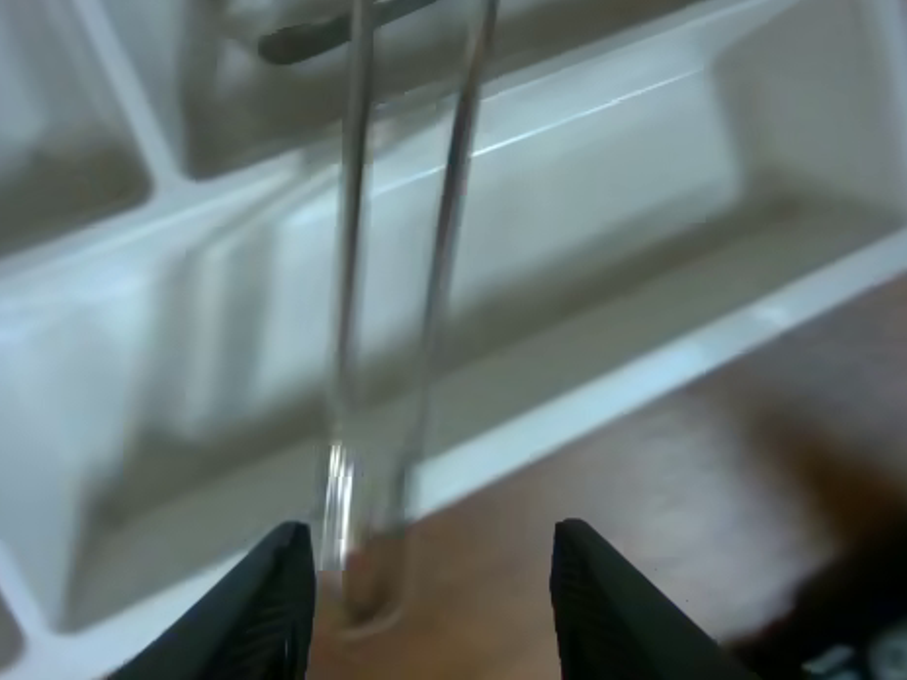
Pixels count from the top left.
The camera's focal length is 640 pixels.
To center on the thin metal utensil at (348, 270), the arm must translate left.
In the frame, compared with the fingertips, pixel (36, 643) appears lower.
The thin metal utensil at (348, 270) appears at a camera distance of 23.0 centimetres.
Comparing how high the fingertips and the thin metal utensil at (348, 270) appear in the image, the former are lower.
